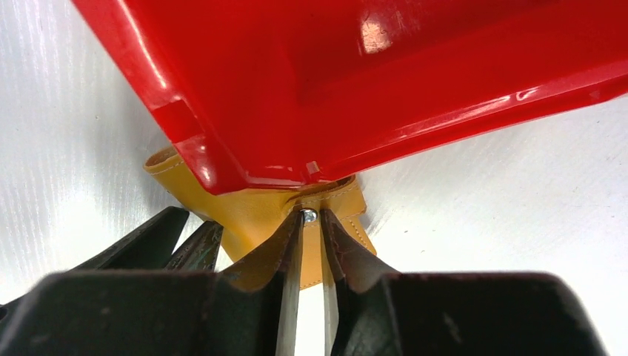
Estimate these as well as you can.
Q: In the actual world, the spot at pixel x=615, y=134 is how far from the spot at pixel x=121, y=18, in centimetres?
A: 18.9 centimeters
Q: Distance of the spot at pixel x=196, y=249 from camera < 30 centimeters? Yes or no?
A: yes
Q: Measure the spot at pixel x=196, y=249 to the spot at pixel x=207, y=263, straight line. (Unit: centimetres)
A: 1.3 centimeters
